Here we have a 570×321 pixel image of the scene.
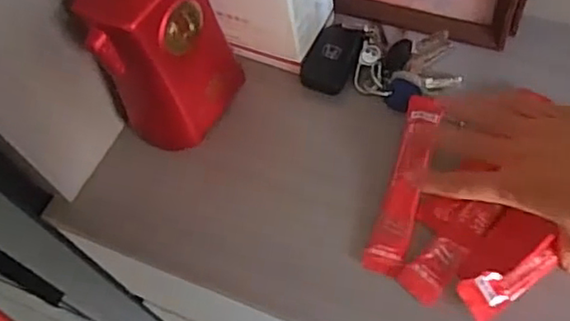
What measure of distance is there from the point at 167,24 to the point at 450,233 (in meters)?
0.250

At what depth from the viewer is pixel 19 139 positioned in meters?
0.425

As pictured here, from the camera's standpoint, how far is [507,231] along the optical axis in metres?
0.421

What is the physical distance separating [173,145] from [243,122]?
0.201 ft

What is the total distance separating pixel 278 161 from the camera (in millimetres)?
504

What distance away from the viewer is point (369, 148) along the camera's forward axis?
1.605ft

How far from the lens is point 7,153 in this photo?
0.434 m

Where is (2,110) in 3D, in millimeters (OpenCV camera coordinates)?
(-178, -33, 403)

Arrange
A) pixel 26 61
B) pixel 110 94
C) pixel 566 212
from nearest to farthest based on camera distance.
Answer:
1. pixel 566 212
2. pixel 26 61
3. pixel 110 94

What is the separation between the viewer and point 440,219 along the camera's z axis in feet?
1.454

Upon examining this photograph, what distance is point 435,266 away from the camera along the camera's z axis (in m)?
0.429

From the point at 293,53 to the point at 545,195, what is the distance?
0.769 ft

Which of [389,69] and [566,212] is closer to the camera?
[566,212]

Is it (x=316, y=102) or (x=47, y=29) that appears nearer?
(x=47, y=29)

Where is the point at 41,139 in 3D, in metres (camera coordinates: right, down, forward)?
(-0.168, -0.016, 0.442)

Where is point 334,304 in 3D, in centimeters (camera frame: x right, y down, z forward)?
(3.7, 10.2, 44.4)

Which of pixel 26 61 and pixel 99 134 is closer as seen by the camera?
pixel 26 61

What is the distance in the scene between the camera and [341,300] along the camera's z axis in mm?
446

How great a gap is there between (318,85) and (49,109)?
209 millimetres

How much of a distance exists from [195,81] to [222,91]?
4.1 centimetres

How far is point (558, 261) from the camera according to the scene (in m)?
0.416

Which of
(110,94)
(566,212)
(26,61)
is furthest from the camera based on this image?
(110,94)

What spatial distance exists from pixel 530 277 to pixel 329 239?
14.7cm
